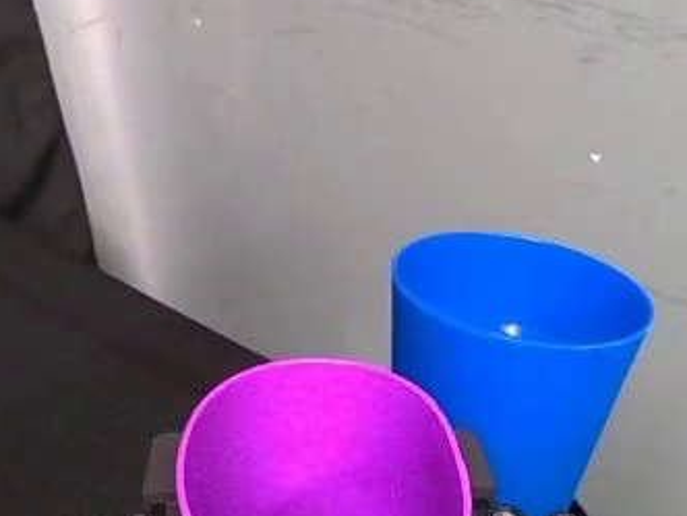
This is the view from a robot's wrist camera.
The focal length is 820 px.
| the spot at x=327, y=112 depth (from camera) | 73cm |
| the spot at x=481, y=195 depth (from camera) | 66cm |
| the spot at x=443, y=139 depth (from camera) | 66cm |
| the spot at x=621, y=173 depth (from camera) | 58cm |
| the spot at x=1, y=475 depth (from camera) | 38cm |
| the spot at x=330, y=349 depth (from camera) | 88cm |
